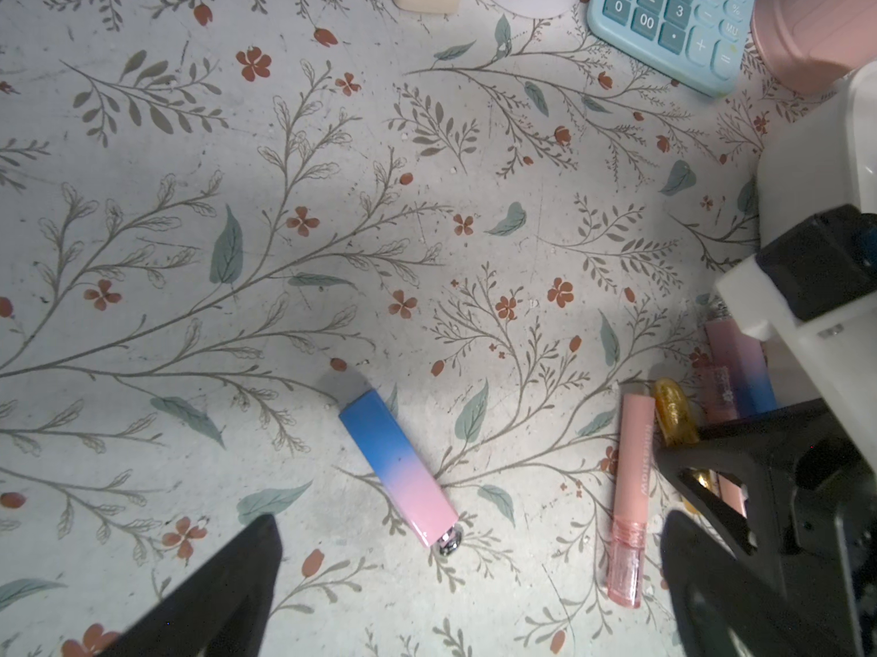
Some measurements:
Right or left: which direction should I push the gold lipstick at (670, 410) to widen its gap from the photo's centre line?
Right.
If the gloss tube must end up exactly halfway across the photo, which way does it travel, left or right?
Left.
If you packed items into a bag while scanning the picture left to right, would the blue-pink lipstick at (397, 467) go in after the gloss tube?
No.
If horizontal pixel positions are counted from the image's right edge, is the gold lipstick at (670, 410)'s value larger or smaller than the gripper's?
Smaller.
